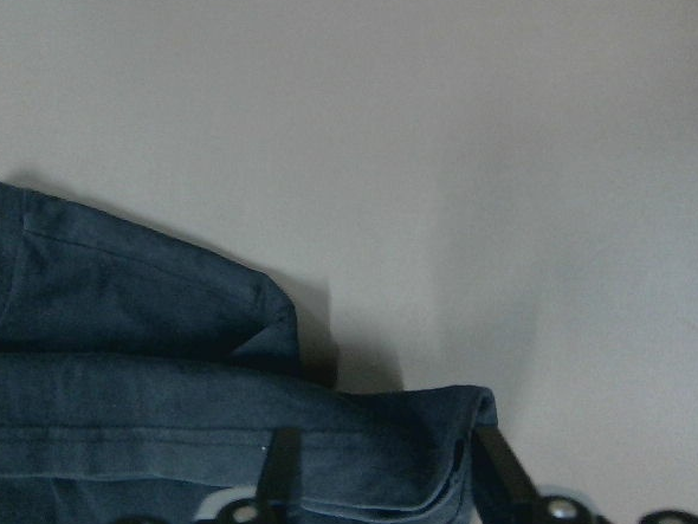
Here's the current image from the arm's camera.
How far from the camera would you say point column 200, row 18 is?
26.0 cm
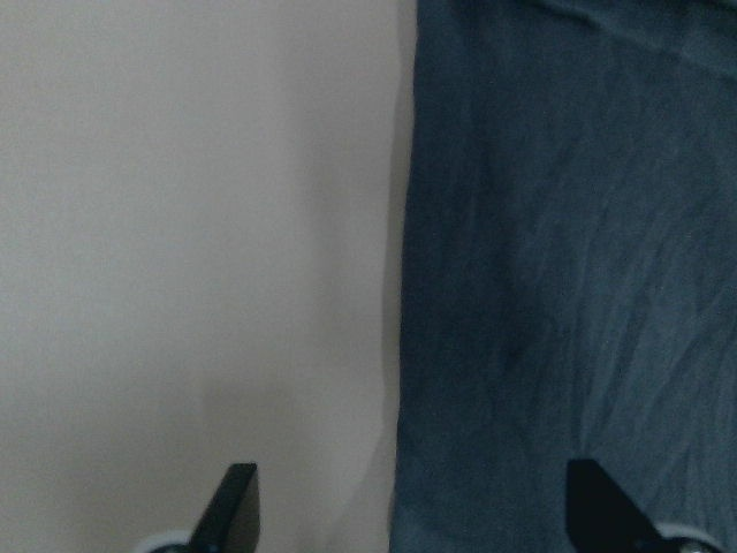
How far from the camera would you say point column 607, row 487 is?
12.3 cm
